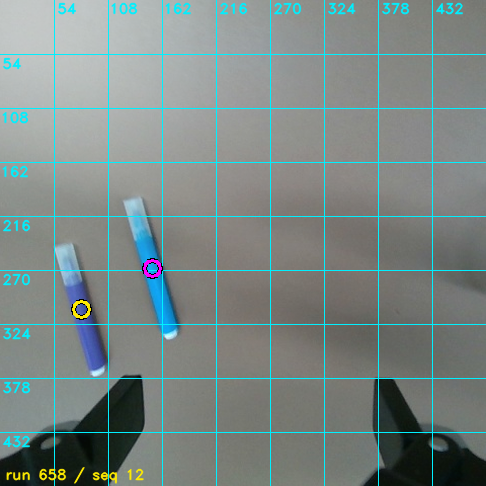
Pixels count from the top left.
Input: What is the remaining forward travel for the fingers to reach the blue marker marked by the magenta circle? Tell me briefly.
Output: About 18.5 centimetres, forward only.
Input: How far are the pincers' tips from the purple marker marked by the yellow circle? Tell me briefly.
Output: Around 26.3 centimetres to the purple marker marked by the yellow circle.
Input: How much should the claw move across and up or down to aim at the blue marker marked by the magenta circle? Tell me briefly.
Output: You'd go 10.8 centimetres to the left and 1.7 centimetres up.
